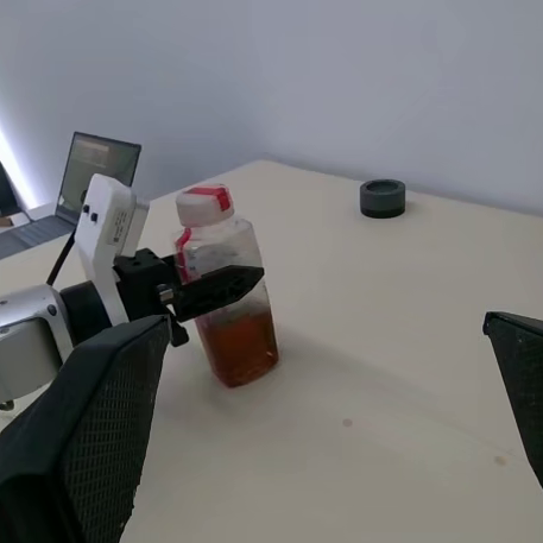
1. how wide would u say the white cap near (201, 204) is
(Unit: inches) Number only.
1.5
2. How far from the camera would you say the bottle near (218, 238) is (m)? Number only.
0.319
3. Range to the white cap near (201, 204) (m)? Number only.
0.312
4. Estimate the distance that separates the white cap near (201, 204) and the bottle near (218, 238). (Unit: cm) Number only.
2.5
